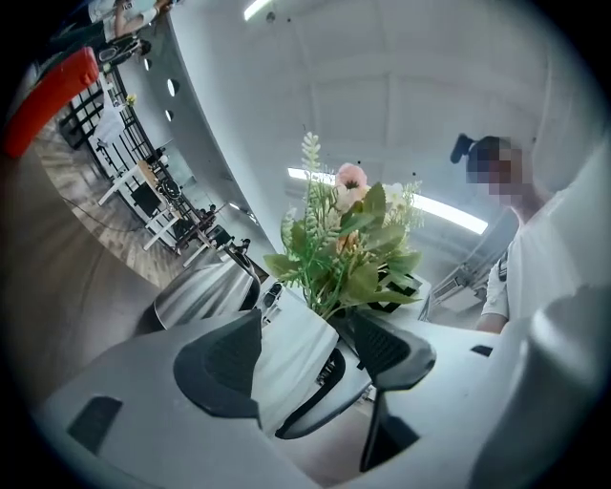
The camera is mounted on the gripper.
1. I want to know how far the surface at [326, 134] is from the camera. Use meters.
approximately 2.38 meters
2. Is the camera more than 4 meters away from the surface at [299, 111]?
nope
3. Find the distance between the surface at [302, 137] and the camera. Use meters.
approximately 2.68 meters
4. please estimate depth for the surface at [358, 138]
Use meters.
approximately 2.09 meters
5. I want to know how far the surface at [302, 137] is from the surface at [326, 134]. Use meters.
approximately 0.59 meters
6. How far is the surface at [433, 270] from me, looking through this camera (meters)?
approximately 2.67 meters
